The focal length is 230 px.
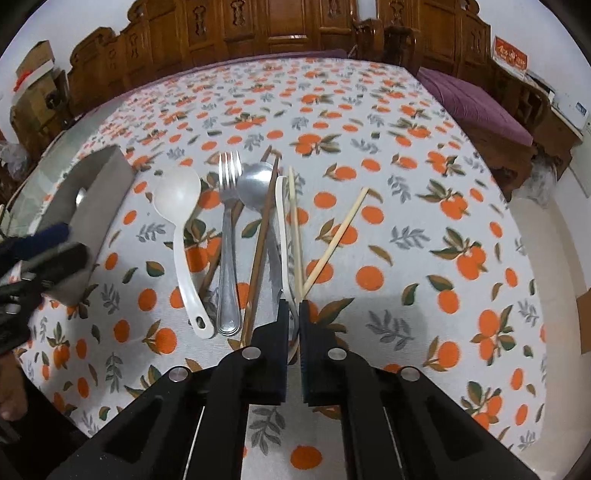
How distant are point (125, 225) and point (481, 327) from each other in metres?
0.370

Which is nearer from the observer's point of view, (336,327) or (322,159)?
(336,327)

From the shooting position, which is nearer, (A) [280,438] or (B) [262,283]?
(A) [280,438]

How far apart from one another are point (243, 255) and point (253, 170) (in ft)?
0.270

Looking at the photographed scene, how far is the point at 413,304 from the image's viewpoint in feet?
0.515

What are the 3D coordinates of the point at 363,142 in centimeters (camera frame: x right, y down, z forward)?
(8.3, -12.0, 26.2)

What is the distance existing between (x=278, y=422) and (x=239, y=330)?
0.072 m

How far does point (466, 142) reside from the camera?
27.3 cm

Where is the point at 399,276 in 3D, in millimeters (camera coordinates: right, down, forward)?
(82, 28, 170)

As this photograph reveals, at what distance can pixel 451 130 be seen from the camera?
29.0 cm

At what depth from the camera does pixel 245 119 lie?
30.7 centimetres

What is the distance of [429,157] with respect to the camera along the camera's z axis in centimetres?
24.8

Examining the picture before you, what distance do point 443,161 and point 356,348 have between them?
0.817ft

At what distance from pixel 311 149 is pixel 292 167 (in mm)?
38

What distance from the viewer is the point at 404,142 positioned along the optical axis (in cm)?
26.3

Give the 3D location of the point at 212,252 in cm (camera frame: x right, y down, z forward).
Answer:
(-7.1, 1.1, 19.1)

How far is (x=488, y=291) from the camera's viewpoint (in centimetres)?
15.4

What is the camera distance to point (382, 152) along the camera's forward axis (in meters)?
0.251

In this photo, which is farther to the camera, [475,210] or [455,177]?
[455,177]

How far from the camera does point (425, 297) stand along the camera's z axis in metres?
0.159

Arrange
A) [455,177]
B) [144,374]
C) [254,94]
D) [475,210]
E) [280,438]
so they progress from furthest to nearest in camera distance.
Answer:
[254,94]
[455,177]
[475,210]
[144,374]
[280,438]

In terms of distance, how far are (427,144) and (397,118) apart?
0.072m

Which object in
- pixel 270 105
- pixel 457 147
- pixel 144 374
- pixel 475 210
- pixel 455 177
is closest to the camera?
pixel 144 374
